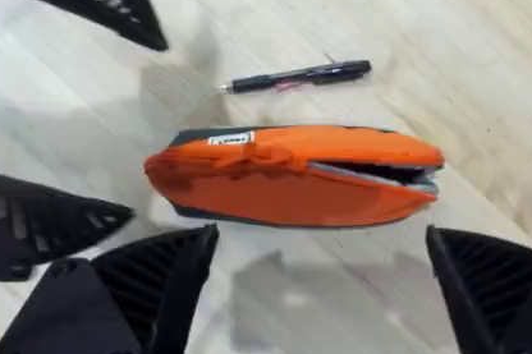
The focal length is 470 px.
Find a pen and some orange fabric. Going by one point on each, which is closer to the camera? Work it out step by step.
Pen: at (344, 72), depth: about 42.7 cm
Orange fabric: at (251, 180), depth: about 34.6 cm
Compare the depths: 34.6 < 42.7
Closer: orange fabric
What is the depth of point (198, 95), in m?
0.426
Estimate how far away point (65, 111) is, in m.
0.417
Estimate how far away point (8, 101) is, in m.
0.415
